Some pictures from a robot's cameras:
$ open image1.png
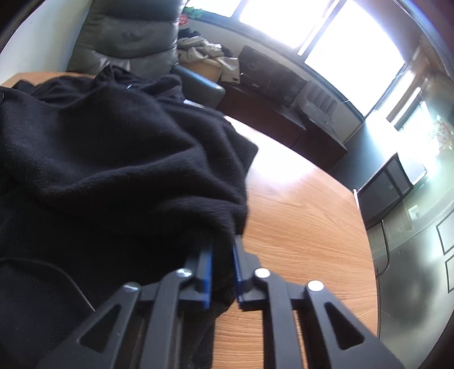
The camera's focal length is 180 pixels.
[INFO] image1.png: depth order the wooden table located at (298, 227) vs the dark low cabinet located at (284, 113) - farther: the dark low cabinet
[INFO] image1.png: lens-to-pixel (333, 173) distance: 1633 mm
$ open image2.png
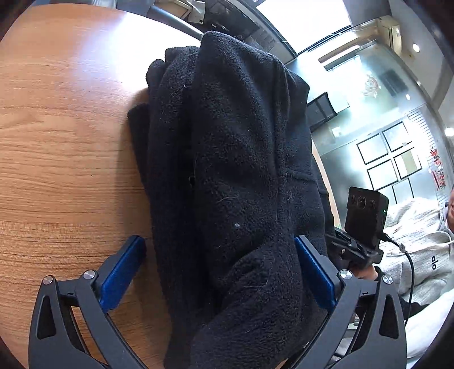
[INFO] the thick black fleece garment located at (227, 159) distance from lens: 90 mm
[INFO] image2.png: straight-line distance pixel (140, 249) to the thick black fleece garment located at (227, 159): 78 mm
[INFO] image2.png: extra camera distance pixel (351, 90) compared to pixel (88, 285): 1358 mm
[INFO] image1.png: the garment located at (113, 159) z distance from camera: 148 mm
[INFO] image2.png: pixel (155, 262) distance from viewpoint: 116 mm
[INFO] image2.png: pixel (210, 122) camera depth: 89 mm
